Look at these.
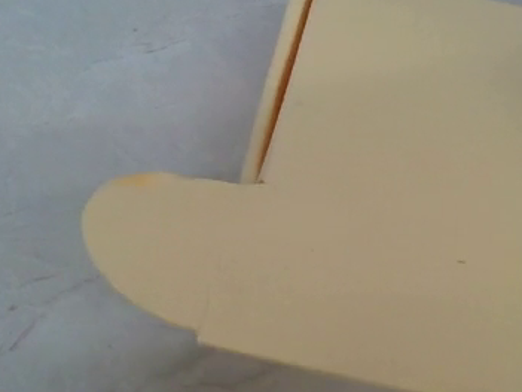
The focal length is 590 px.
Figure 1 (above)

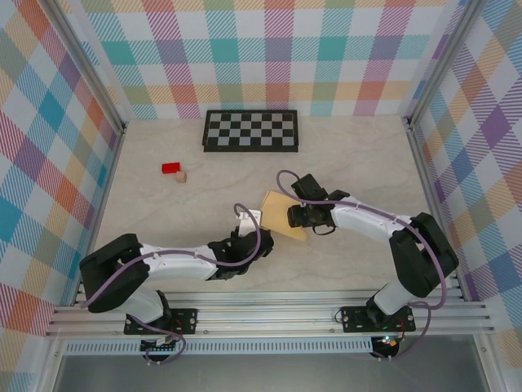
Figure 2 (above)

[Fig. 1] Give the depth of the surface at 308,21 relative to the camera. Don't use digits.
Eighteen centimetres
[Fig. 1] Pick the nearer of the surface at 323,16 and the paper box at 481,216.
The paper box at 481,216
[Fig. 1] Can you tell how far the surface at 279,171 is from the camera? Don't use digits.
Fifteen centimetres
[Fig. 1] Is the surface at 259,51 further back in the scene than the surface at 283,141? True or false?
True
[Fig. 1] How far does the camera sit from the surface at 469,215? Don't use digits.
Fourteen centimetres
